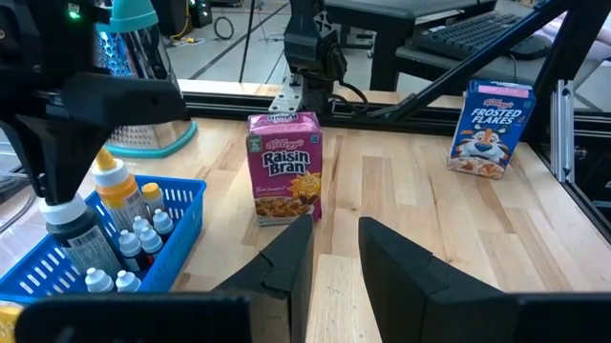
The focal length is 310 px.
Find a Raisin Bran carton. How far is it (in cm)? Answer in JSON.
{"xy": [284, 133], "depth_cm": 29.0}
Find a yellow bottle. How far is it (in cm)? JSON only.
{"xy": [117, 189], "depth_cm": 28.7}
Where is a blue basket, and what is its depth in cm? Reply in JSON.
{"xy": [43, 276], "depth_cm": 26.0}
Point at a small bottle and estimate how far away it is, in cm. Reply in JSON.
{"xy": [162, 220], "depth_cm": 30.9}
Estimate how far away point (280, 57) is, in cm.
348.7
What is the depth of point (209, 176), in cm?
43.3
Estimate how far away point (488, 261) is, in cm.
32.1
